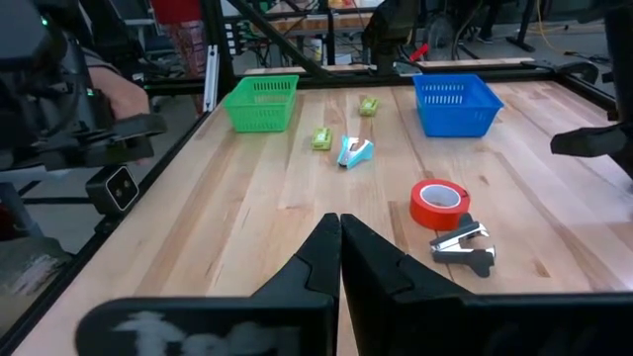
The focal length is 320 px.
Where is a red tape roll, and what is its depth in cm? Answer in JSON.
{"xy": [440, 199], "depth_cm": 35.6}
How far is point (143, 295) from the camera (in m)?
0.30
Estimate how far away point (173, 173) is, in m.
0.47
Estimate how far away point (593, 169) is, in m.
0.41
